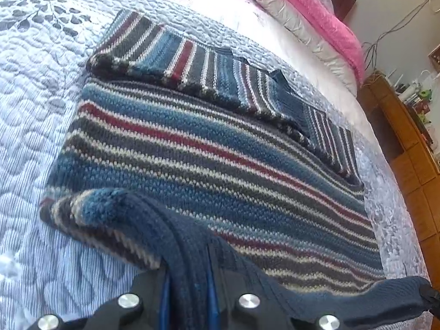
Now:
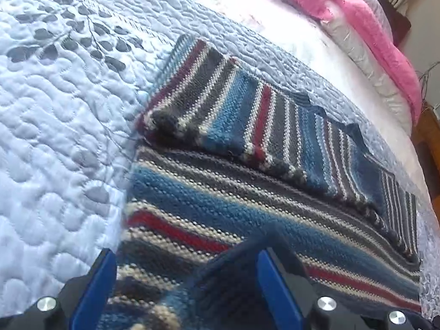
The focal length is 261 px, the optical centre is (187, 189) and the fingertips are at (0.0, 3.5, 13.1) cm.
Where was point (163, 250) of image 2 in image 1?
[101, 126]
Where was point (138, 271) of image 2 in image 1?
[82, 133]
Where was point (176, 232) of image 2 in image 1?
[110, 119]
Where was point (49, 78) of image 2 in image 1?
[24, 39]
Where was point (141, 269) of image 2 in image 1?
[84, 132]
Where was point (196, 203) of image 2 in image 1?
[126, 105]
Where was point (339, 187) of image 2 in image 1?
[253, 104]
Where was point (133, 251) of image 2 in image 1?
[80, 123]
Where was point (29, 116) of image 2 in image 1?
[13, 59]
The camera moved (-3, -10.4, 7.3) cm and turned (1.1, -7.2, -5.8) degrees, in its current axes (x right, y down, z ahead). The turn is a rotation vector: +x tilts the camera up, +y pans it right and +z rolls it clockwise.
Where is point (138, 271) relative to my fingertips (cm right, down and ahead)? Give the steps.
In image 1: (82, 133)
Lens distortion: too large to triangulate
Estimated depth ≈ 15.6 cm
Right of the camera ≈ -3.1 cm
Down from the camera ≈ 5.1 cm
From the fingertips = (right, down, depth) - fingertips = (-3.1, 5.1, 15.6) - (0.0, 3.5, 13.1) = (-3.1, 1.6, 2.5) cm
If I closed now, would that point be between the fingertips? no
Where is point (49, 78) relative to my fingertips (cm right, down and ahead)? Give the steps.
In image 1: (24, 39)
Lens distortion: too large to triangulate
Estimated depth ≈ 19.7 cm
Right of the camera ≈ -12.6 cm
Down from the camera ≈ -10.0 cm
From the fingertips = (right, down, depth) - fingertips = (-12.6, -10.0, 19.7) - (0.0, 3.5, 13.1) = (-12.6, -13.5, 6.6) cm
If I closed now, would that point be between the fingertips? no
